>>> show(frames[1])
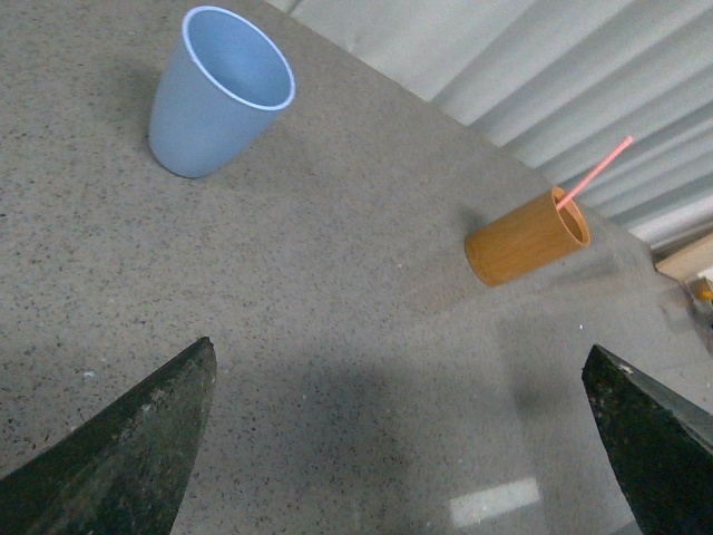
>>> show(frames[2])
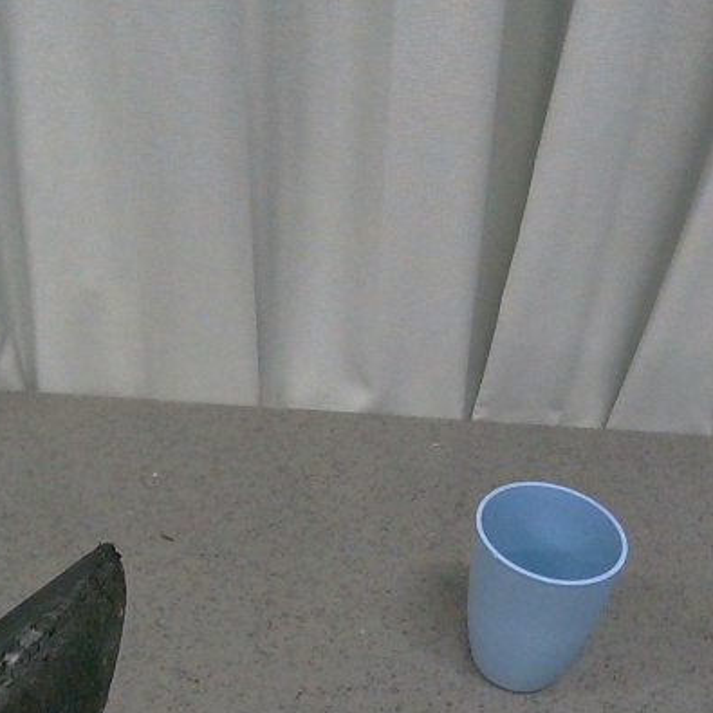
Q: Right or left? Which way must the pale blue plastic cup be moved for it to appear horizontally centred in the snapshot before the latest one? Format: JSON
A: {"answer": "right"}
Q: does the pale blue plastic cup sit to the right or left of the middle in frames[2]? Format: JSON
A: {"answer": "right"}
